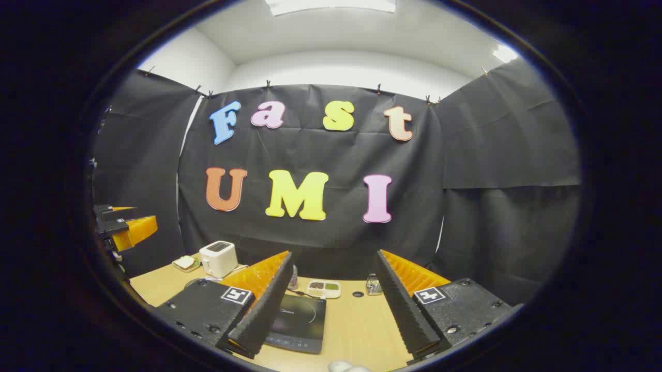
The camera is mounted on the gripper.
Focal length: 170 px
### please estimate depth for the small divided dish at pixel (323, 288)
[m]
roughly 0.692m

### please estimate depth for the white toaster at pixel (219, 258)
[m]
roughly 0.601m

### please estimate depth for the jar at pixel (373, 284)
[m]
roughly 0.637m

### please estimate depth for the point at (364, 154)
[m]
roughly 0.987m

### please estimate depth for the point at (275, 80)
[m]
roughly 1.152m

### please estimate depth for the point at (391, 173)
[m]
roughly 0.966m

